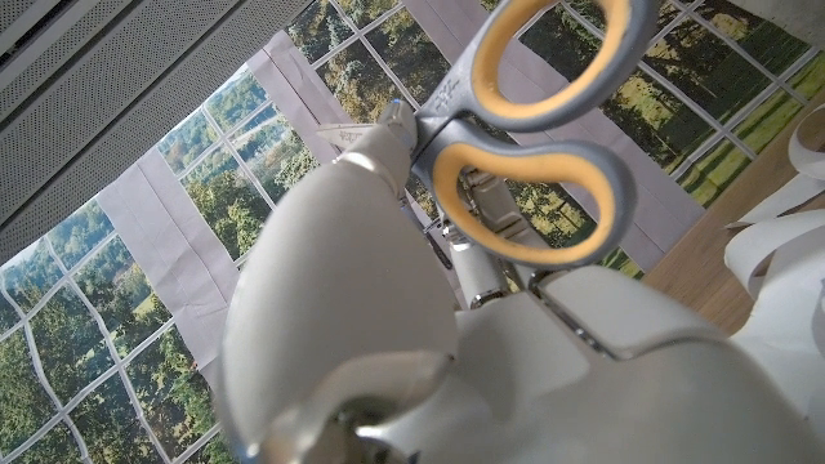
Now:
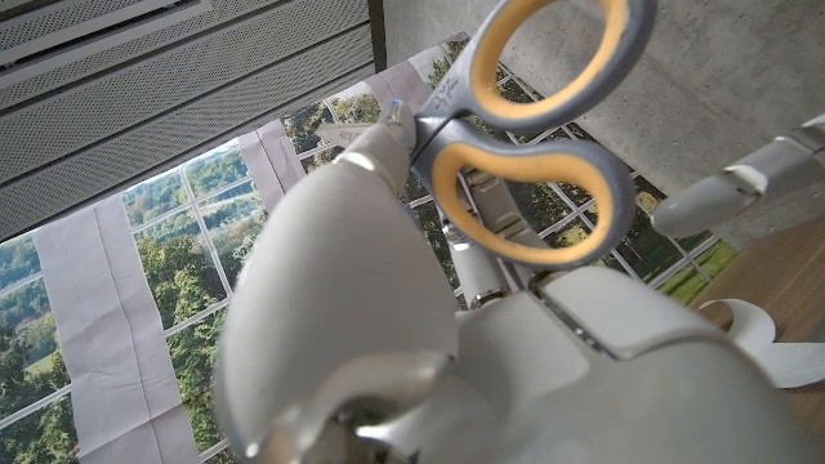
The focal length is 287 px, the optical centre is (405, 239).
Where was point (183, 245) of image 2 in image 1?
[227, 181]
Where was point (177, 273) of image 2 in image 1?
[229, 209]
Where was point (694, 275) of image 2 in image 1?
[784, 99]
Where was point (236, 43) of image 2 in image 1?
out of view
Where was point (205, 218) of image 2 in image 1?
[239, 151]
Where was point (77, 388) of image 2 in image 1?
[179, 319]
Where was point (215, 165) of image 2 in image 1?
[233, 95]
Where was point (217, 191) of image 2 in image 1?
[242, 121]
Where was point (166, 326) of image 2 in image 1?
[234, 257]
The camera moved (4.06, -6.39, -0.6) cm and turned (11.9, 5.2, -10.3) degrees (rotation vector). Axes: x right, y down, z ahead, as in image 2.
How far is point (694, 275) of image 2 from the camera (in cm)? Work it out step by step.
Same point in image 1: (784, 99)
Lens distortion: small, but non-square pixels can throw off triangulation
Depth ≈ 60.6 cm
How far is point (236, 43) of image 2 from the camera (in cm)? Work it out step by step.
Same point in image 1: out of view, so can't triangulate
Depth ≈ 114.7 cm
